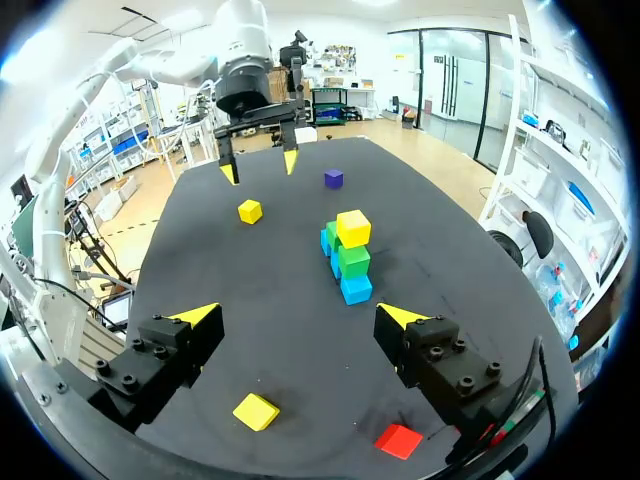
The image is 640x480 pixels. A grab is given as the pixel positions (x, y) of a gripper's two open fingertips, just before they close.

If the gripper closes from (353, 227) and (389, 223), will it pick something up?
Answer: No

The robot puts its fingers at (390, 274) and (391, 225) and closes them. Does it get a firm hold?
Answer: No

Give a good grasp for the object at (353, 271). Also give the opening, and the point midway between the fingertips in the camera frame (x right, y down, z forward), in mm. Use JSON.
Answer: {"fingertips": [[334, 254], [377, 248]], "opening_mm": 52, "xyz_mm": [58, 21, 237]}

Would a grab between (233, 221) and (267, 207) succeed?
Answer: Yes

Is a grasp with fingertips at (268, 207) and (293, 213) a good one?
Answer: No

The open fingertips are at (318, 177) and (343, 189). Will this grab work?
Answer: Yes

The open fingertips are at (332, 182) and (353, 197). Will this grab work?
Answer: No

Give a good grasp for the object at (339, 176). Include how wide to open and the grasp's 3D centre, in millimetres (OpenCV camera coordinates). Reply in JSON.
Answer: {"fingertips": [[320, 181], [346, 182]], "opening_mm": 58, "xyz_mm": [61, -114, 462]}

